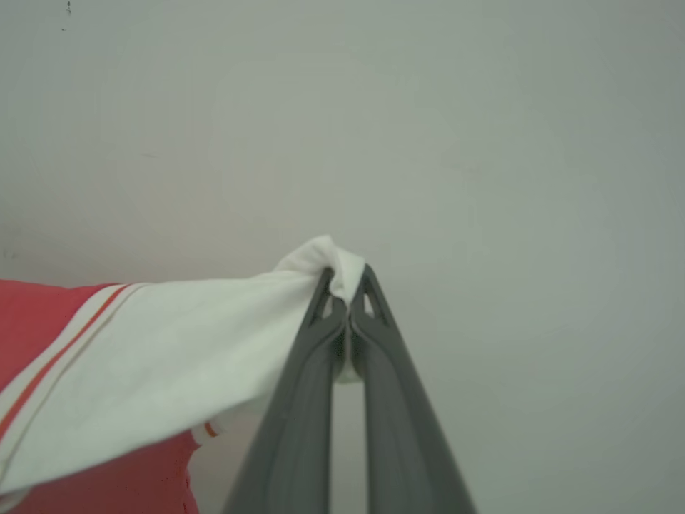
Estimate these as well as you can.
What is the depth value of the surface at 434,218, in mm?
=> about 275 mm
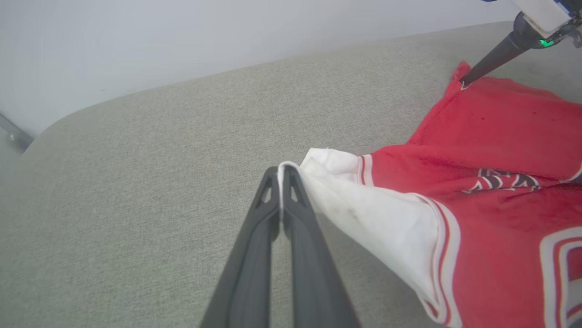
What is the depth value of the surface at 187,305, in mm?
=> about 167 mm
